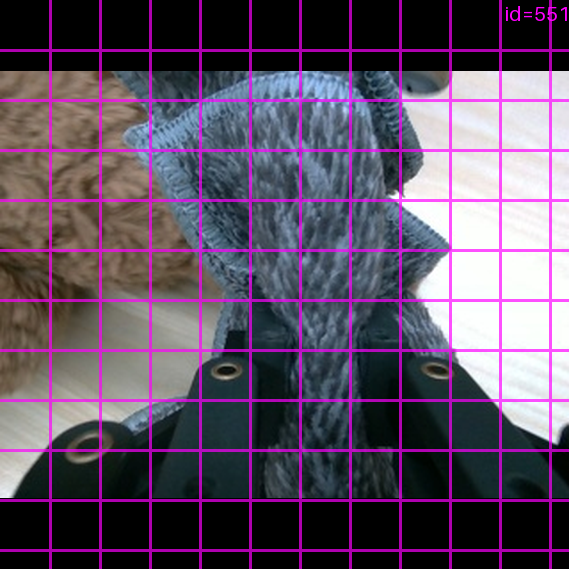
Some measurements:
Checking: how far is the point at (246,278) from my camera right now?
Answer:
In this image, the depth of the point at (246,278) is roughly 3.7 in.
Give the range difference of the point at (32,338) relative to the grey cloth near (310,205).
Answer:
Seen from the camera, the point at (32,338) lies further off than the grey cloth near (310,205) by about 3.2 in.
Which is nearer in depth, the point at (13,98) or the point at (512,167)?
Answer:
Out of the point at (13,98) and the point at (512,167), closest to the camera is the point at (13,98).
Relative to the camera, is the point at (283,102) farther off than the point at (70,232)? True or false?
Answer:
false
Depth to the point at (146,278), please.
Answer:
By my estimate, the point at (146,278) is 6.6 in from the camera.
